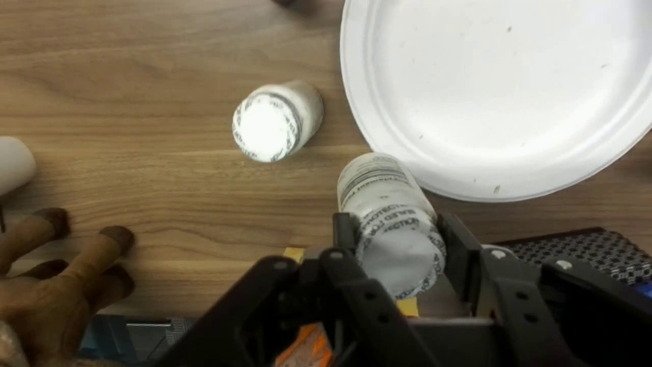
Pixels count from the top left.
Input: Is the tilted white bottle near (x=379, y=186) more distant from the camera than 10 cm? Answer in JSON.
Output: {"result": true}
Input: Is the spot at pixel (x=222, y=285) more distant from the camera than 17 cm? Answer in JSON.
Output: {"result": true}
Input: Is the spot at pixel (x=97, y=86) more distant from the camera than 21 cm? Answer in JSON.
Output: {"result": true}
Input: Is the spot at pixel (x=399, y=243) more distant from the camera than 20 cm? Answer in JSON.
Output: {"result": false}
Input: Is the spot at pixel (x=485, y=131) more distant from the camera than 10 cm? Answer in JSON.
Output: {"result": true}
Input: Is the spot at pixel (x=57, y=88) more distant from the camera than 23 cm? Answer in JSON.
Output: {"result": true}
